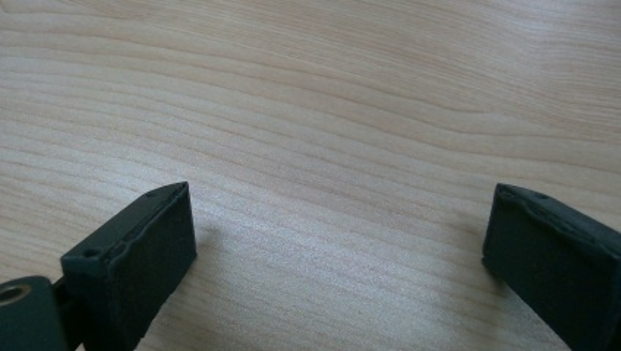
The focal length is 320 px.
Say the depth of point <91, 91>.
Approximately 12.8 centimeters.
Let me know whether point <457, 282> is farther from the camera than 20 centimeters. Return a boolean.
False
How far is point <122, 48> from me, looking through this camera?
Approximately 13.9 centimeters.
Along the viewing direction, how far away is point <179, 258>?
Approximately 7.7 centimeters.
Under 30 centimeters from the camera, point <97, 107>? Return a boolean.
True
